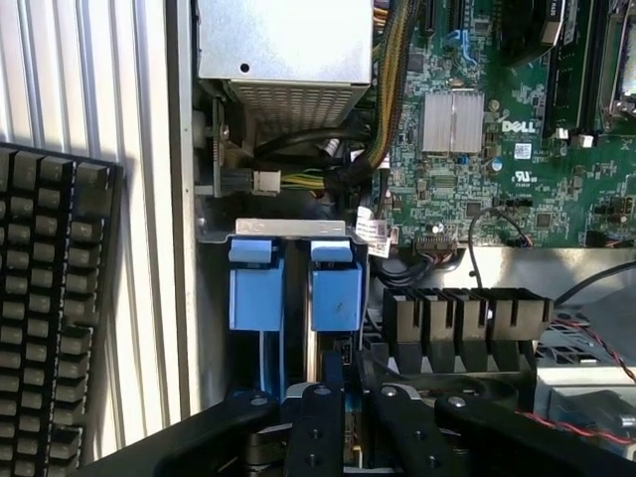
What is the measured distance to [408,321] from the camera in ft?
0.771

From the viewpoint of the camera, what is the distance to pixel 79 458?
0.314 metres

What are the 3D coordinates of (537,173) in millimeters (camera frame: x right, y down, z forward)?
(171, -54, 302)

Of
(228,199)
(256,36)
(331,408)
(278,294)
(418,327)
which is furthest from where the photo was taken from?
(418,327)

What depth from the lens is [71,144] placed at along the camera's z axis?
0.299 metres

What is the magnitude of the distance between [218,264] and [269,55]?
0.086m

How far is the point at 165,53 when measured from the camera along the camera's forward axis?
0.294 m

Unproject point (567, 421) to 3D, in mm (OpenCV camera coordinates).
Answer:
(143, 102, 221)

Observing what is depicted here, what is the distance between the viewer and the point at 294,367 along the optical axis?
208mm

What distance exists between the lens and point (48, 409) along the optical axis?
294mm

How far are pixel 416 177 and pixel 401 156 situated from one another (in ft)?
0.064

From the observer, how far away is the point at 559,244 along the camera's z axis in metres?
0.313

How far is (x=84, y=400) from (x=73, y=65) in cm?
25.8

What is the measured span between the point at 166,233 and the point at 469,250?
0.235 meters

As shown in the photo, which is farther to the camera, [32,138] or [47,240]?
[32,138]

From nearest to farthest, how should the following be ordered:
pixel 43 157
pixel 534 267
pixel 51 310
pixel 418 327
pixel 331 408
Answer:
pixel 331 408
pixel 418 327
pixel 43 157
pixel 51 310
pixel 534 267

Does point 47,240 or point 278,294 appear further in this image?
point 47,240

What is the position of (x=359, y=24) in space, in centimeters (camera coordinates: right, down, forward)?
(1.5, -7.8, 13.9)

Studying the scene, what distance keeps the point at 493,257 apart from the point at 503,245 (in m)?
0.015

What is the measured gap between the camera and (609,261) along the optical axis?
1.078 feet

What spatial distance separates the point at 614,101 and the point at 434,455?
1.084ft

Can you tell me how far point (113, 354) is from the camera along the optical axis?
0.329m

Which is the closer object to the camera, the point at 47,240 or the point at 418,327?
the point at 418,327
